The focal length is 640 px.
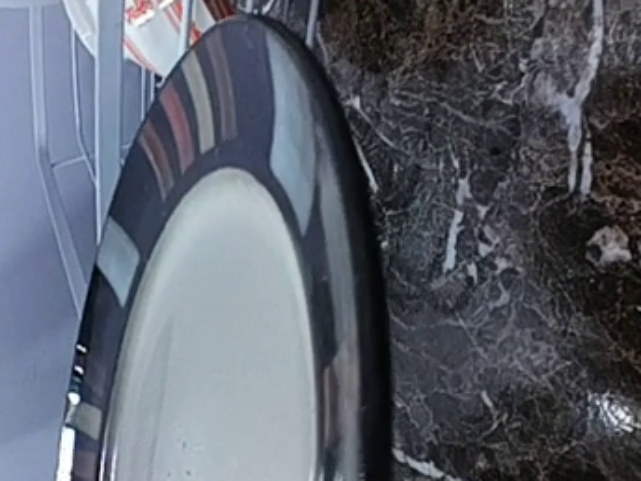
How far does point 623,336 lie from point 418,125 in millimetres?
116

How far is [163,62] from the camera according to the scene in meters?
0.243

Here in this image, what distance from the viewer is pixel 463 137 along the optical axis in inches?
8.92

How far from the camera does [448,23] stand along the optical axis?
0.733 feet

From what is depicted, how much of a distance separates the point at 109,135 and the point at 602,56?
0.583 ft

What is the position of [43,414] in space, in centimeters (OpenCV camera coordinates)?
(-31.1, 19.6, 65.5)

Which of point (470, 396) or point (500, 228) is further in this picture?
point (470, 396)

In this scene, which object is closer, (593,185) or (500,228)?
(593,185)

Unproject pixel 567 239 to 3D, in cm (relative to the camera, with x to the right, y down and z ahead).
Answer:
(7.7, -0.1, 19.0)

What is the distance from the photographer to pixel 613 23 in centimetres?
16.2

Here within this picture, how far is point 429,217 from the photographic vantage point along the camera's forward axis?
251 mm

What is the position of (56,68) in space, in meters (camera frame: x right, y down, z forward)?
(-0.251, -0.171, 0.567)

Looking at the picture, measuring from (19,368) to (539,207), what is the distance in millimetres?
602

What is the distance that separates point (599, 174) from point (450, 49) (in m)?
0.077

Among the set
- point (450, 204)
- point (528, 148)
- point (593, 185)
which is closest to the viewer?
point (593, 185)

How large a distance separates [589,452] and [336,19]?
213mm

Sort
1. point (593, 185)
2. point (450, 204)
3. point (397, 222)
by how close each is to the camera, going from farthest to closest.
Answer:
point (397, 222), point (450, 204), point (593, 185)

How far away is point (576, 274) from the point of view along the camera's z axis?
188mm

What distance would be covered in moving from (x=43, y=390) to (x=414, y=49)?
584 mm

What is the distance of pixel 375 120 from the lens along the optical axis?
274mm

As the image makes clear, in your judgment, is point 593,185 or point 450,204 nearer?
point 593,185

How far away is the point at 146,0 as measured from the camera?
0.749 ft

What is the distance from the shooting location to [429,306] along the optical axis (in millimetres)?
257
